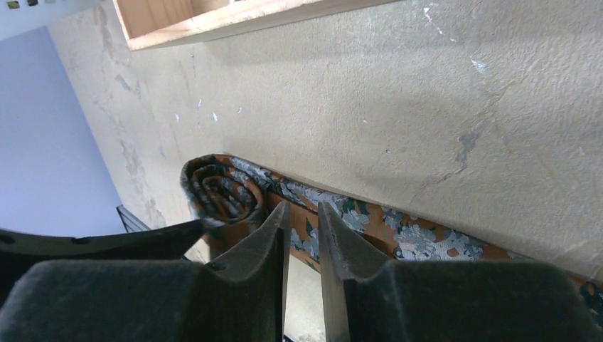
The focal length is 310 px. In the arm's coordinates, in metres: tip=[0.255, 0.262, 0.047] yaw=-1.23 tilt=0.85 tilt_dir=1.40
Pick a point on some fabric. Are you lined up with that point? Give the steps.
Fabric: pixel (233, 189)
Where the gripper would land if lowered straight down: (349, 181)
Error right in the image: about -0.094 m
Error up in the image: about -0.039 m
Image right, in the arm's axes = (cos(yaw), sin(yaw)) = (cos(-1.23), sin(-1.23)) = (0.334, -0.942)
Image up, in the arm's axes = (-sin(yaw), cos(yaw)) = (0.942, 0.334)
Move = error right * image right + error up * image up = -0.094 * (0.334, -0.942) + (-0.039) * (0.942, 0.334) = (-0.068, 0.076) m
New position = tip + move = (0.255, 0.262) + (-0.068, 0.076) = (0.187, 0.338) m
Distance to move = sqrt((-0.068)^2 + 0.076^2) = 0.102 m
Lined up (within 0.02 m)? 0.102 >= 0.02, so no
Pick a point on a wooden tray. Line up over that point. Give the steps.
Wooden tray: pixel (185, 23)
Where the gripper would land if lowered straight down: (349, 181)
Error right in the image: about -0.054 m
Error up in the image: about 0.080 m
Image right, in the arm's axes = (cos(yaw), sin(yaw)) = (cos(-1.23), sin(-1.23)) = (0.334, -0.942)
Image up, in the arm's axes = (-sin(yaw), cos(yaw)) = (0.942, 0.334)
Move = error right * image right + error up * image up = -0.054 * (0.334, -0.942) + 0.080 * (0.942, 0.334) = (0.057, 0.078) m
New position = tip + move = (0.255, 0.262) + (0.057, 0.078) = (0.312, 0.340) m
Distance to move = sqrt(0.057^2 + 0.078^2) = 0.097 m
Already lined up (within 0.02 m)? 0.097 >= 0.02, so no
